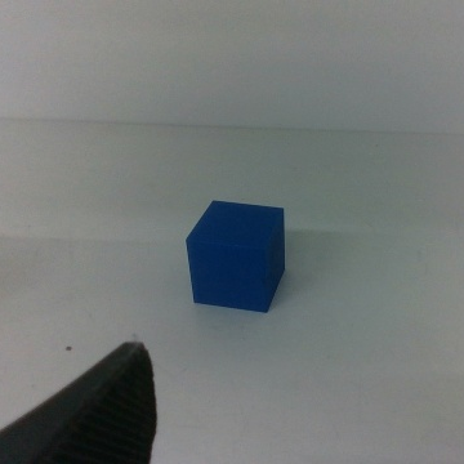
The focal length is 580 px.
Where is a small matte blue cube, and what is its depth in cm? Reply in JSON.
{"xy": [233, 255], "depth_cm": 35.7}
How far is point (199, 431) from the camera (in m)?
0.312
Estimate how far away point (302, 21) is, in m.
0.584
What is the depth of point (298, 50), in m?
0.601
